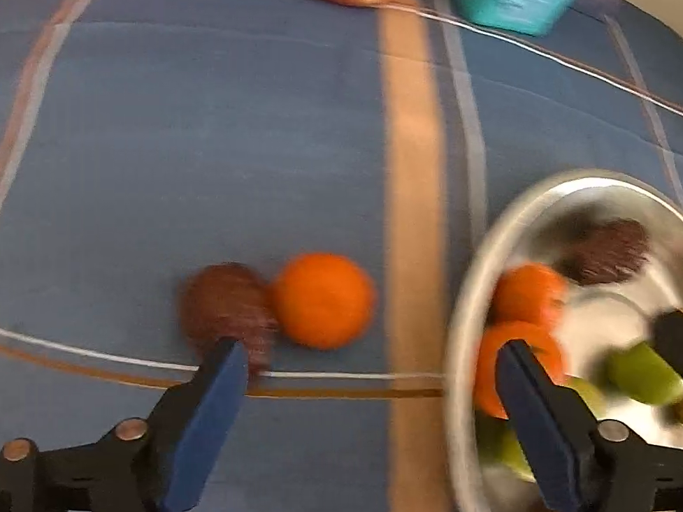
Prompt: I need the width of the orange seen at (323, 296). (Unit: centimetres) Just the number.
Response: 3.6

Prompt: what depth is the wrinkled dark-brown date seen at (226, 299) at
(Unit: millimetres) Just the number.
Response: 138

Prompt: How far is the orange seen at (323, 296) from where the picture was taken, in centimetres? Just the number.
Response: 14.6

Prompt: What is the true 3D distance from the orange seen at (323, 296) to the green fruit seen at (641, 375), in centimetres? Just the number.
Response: 16.2

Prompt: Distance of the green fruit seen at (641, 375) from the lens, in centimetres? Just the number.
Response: 17.3

